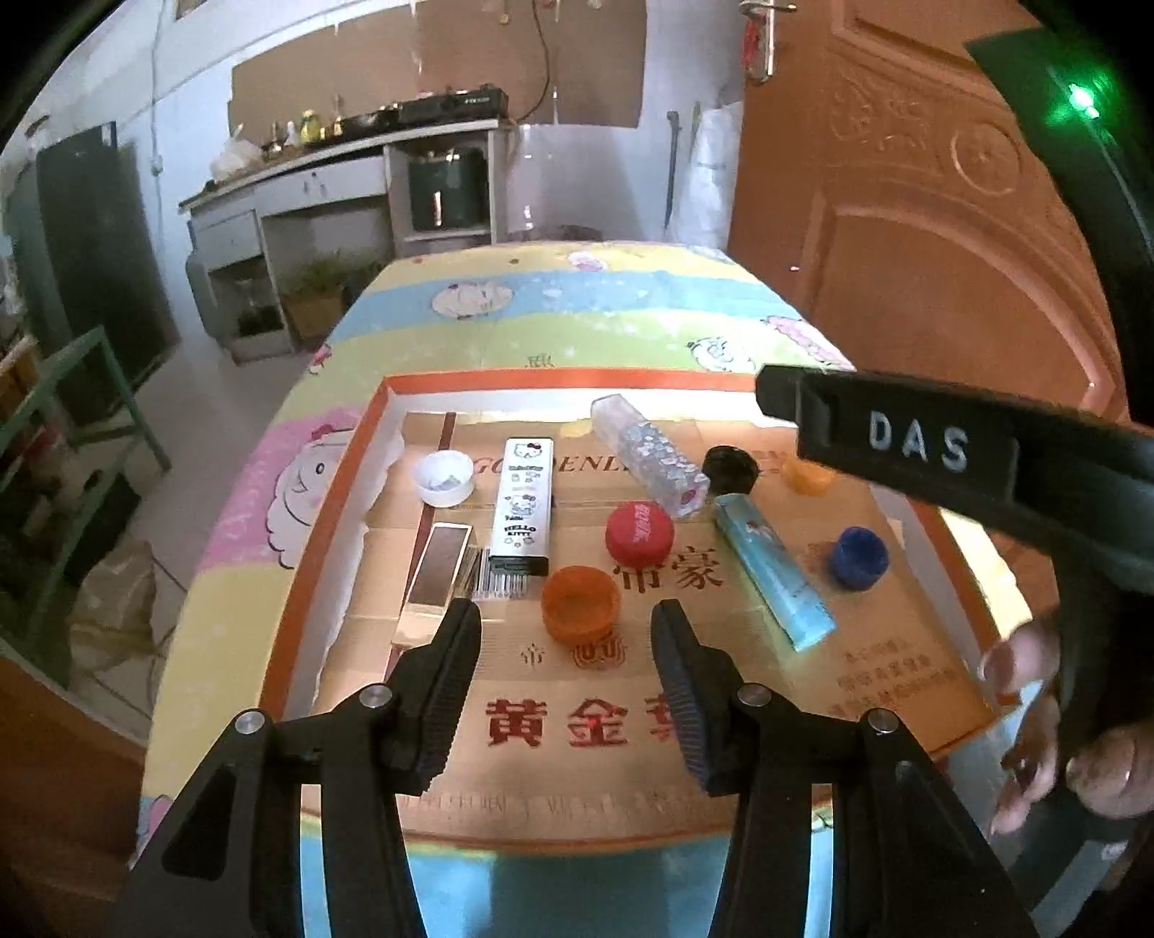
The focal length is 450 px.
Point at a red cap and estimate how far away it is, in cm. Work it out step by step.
Location: (640, 532)
Opposite edges: (604, 536), (674, 536)
Apparent span = 674 - 604 = 70 px
True span ≈ 3.0 cm
Depth = focal length * true span / apparent span = 450 * 3.0 / 70 = 19.3 cm
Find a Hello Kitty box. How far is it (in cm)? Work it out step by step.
Location: (523, 506)
Opposite edges: (495, 504), (550, 507)
Apparent span = sqrt((550 - 495)^2 + (507 - 504)^2) = 55 px
True span ≈ 2.5 cm
Depth = focal length * true span / apparent span = 450 * 2.5 / 55 = 20.5 cm
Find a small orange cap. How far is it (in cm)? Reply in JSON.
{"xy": [807, 474], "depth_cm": 21.9}
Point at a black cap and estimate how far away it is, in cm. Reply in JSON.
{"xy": [731, 470], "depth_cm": 21.8}
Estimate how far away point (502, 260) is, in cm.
50.7
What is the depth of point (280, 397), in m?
1.26
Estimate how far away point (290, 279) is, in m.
1.29
